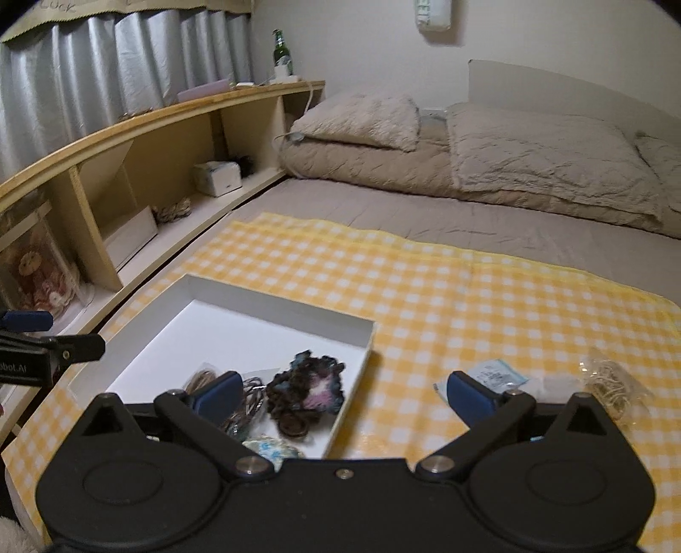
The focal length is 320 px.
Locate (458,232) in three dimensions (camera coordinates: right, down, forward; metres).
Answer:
(0.235, -0.137, 0.647)

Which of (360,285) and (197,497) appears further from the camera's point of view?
(360,285)

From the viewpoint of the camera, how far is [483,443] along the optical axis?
0.062 m

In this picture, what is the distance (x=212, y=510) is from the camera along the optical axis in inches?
1.61

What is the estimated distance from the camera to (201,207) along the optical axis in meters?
0.750

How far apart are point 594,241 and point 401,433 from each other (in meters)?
0.662

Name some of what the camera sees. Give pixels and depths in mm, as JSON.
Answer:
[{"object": "white box", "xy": [234, 334], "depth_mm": 423}, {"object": "pale packet", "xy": [496, 374], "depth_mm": 327}]

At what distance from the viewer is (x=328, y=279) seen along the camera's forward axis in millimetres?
532

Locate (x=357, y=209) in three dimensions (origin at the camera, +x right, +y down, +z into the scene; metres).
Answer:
(0.020, -0.210, 0.749)

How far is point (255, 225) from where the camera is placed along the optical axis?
681mm

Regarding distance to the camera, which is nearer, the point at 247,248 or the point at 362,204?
the point at 247,248

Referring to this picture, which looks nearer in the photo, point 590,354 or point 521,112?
point 590,354

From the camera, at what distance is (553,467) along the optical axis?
0.047 metres

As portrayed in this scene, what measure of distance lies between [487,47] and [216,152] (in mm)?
1040

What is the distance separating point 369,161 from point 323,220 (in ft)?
0.959

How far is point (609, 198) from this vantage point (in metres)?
0.630

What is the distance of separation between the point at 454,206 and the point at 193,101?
67.9 cm

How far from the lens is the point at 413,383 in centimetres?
36.1
